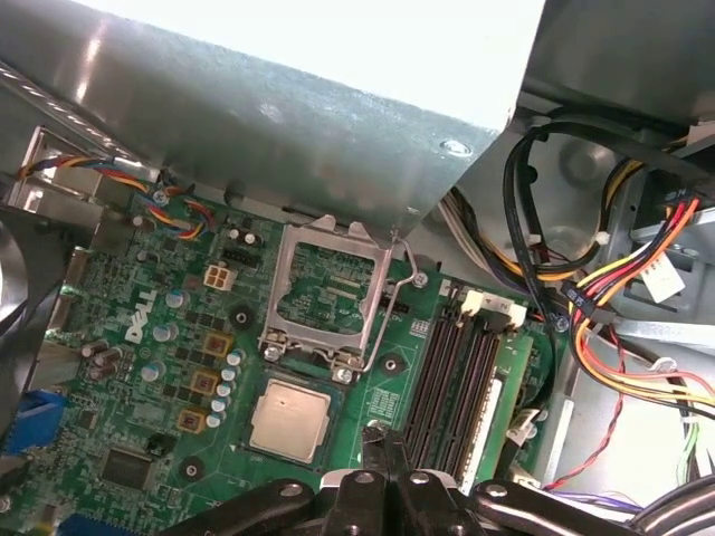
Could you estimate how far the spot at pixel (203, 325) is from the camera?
21.3 cm
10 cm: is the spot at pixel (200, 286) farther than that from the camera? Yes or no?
yes
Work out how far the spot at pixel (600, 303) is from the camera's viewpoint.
17.6 cm
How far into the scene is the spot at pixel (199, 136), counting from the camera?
14.2 cm
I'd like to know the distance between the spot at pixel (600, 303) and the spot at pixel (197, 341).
18.0 cm
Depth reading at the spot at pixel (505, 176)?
19.8 cm
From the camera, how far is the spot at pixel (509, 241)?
23.1 cm
